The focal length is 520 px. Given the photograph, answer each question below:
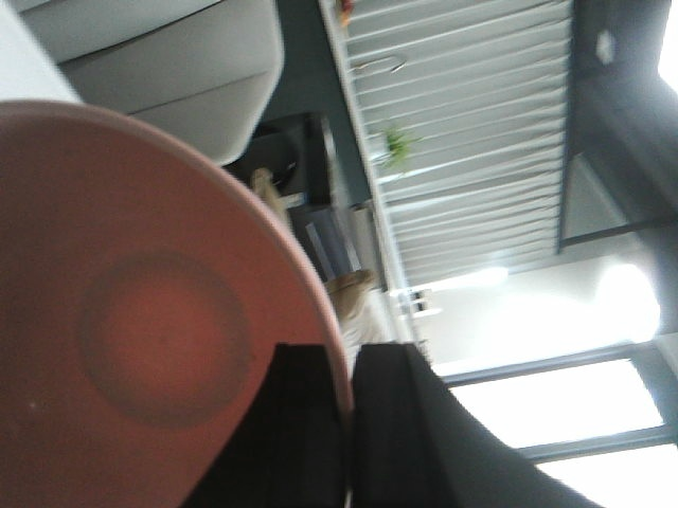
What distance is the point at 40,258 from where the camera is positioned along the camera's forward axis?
0.161 meters

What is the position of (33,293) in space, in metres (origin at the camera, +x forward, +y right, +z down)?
(0.164, -0.094, 0.016)

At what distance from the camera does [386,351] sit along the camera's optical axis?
0.368ft

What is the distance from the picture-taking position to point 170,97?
1.005 m

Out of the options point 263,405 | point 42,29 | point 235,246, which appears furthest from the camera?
point 42,29

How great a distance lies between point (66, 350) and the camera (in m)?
0.172

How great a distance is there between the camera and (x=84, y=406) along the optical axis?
0.563 feet

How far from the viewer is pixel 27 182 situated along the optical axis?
142 mm

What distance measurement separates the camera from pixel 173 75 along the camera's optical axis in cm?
98.8

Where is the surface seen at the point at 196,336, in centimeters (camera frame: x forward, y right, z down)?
(17.1, -4.5, 3.1)

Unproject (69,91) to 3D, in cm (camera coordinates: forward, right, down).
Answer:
(53.2, -26.9, -15.2)

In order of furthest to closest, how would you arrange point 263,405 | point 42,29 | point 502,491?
point 42,29, point 263,405, point 502,491

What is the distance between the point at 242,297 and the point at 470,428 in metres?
0.097

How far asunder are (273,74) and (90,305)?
0.963m

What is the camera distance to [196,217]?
0.499 feet

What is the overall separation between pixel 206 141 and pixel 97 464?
2.950ft

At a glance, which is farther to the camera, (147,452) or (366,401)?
(147,452)

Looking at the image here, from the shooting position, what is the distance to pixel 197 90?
101.5 centimetres

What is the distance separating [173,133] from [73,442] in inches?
35.98

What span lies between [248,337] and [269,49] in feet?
3.170

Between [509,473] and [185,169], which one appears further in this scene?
[185,169]

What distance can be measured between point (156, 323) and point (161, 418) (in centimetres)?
3.1

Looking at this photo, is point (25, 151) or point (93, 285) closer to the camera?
point (25, 151)
